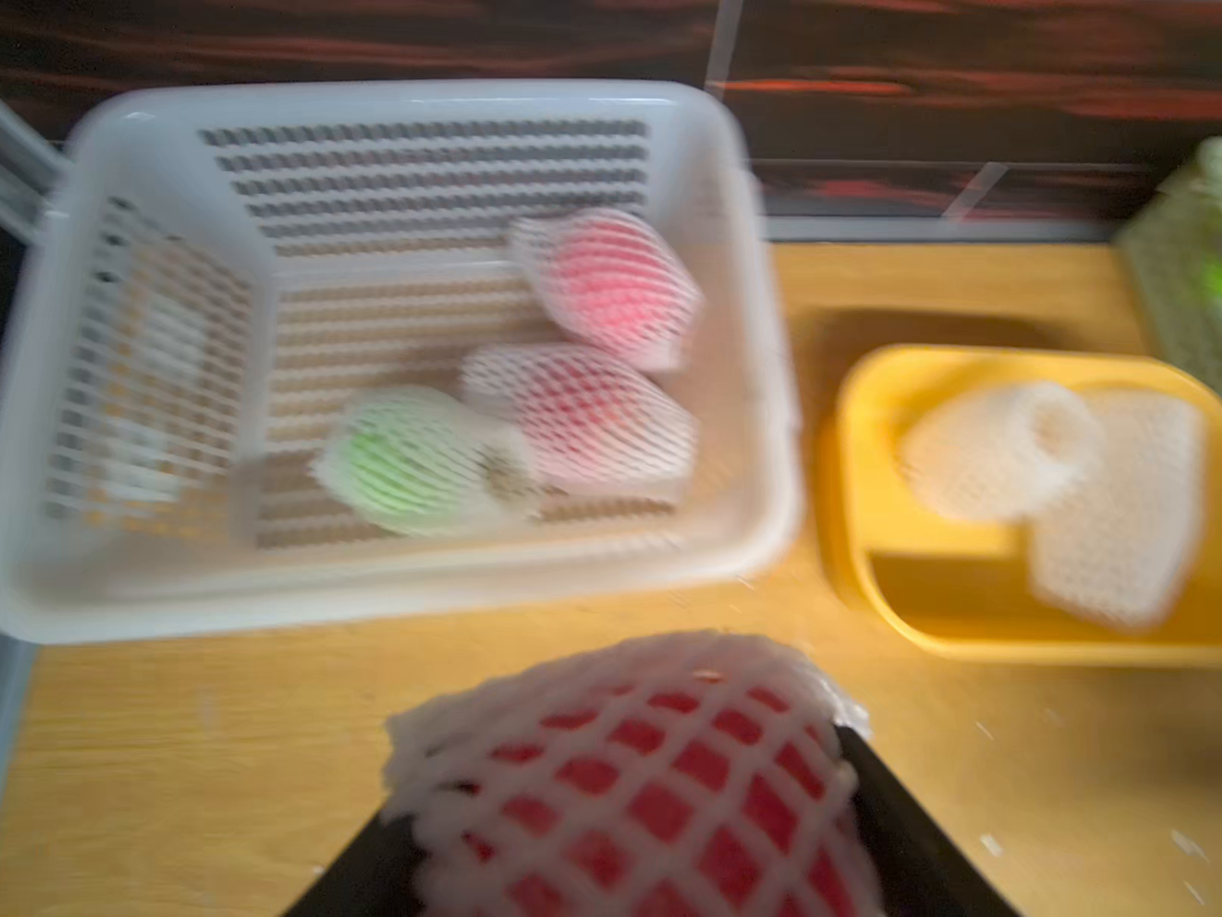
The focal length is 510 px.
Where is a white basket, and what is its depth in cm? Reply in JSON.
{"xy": [270, 262], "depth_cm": 34.2}
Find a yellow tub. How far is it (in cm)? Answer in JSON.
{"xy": [922, 568], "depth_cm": 33.6}
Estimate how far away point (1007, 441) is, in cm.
27.5
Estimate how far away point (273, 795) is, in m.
0.28
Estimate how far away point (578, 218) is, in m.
0.30
